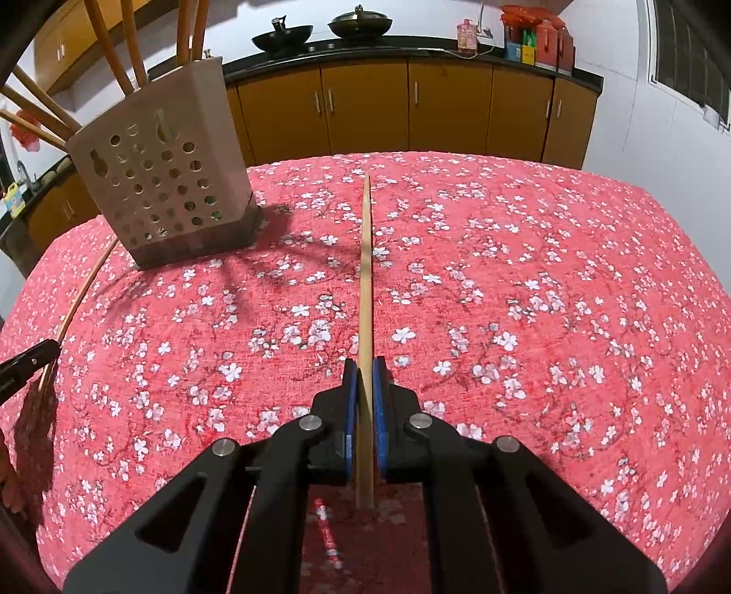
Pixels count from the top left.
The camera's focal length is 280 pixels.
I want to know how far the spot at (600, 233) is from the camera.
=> About 19.7 centimeters.
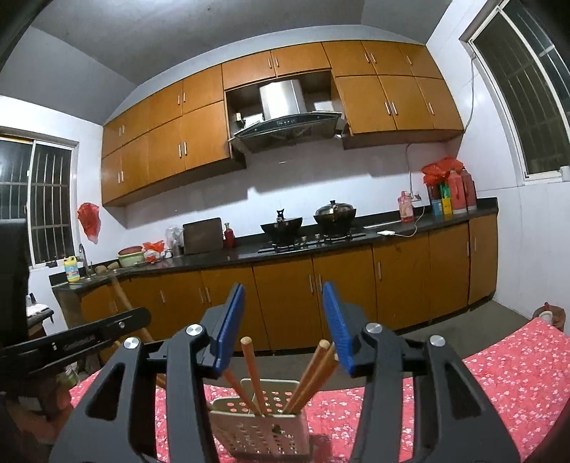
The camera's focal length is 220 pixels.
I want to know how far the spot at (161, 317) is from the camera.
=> About 150.6 centimeters.
